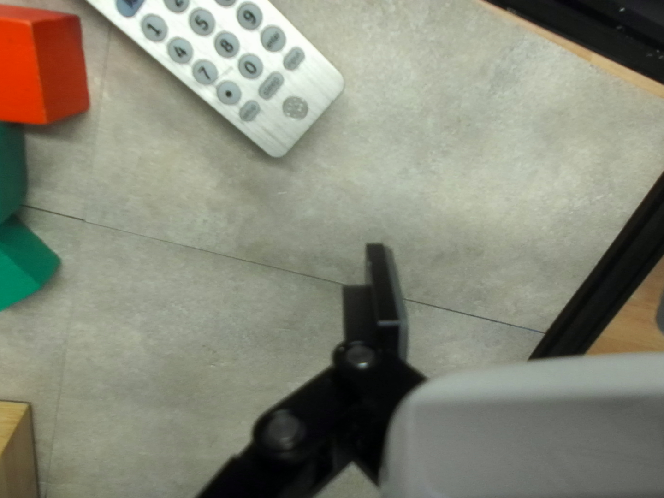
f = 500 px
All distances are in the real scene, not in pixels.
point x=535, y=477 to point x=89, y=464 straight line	0.377m
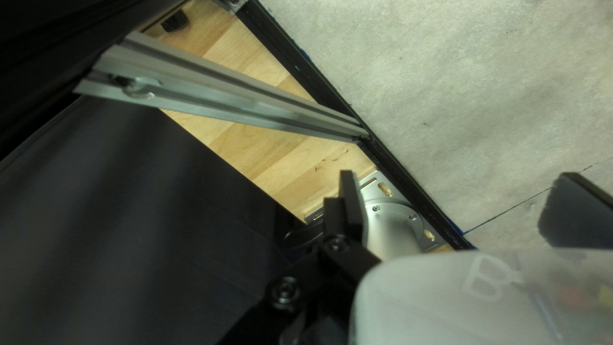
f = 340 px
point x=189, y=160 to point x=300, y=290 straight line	0.396m
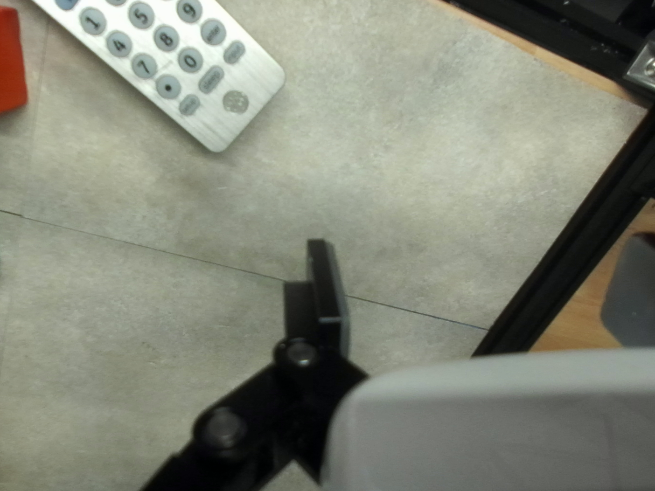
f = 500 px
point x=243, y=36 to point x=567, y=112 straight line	0.171m
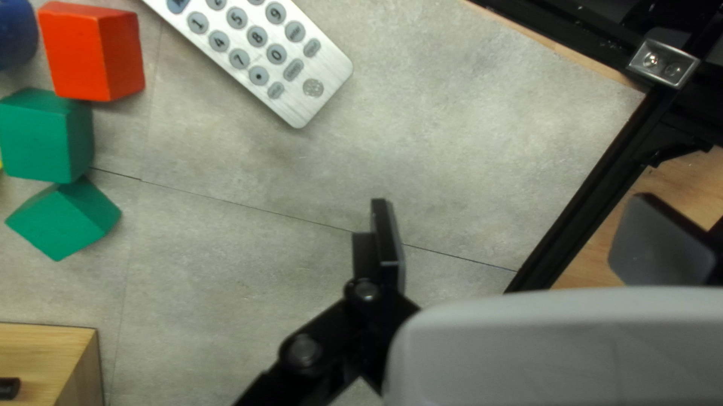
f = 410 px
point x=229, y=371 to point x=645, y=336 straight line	0.357m
